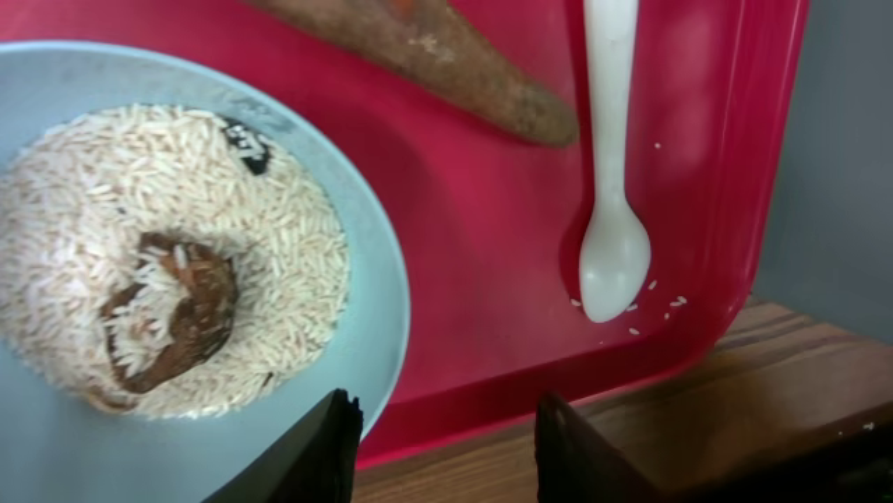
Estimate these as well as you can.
gripper to the white spoon located at <614, 210> move?? left right up down fwd back
Report lengths in mm. Positive means right and down and forward.
Answer: (+66, -10, +94)
State the lateral offset of the red tray located at <489, 280> with respect to the gripper tips. Report lengths in mm. Positive means right.
Answer: +17
Check whether the light-blue bowl located at <370, 301> sits less than 20 mm away from the jaw tips.
Answer: no
Please estimate how far the red tray located at <489, 280> lies ahead of the gripper tips along its pointing axis. Report lengths in mm.
Answer: 82
Could you work out the full three-part move from my fingertips to the brown stick located at <447, 56> (mm)? Count right and down and forward as positive.
Answer: (+1, -66, +61)
